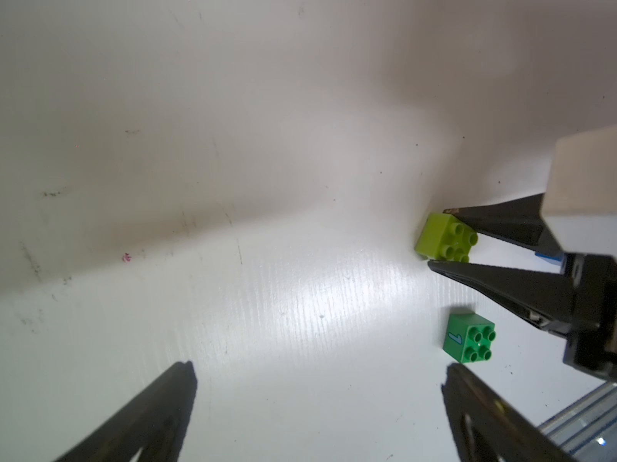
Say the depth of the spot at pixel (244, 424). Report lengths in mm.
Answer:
178 mm
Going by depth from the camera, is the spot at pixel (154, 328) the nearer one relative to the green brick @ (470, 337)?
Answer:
Yes
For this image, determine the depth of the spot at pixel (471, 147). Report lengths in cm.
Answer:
19.8 cm
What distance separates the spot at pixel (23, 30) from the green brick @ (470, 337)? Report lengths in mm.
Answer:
315 mm
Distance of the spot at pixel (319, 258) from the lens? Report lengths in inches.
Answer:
6.9 in
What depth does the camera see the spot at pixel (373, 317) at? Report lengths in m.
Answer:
0.196 m
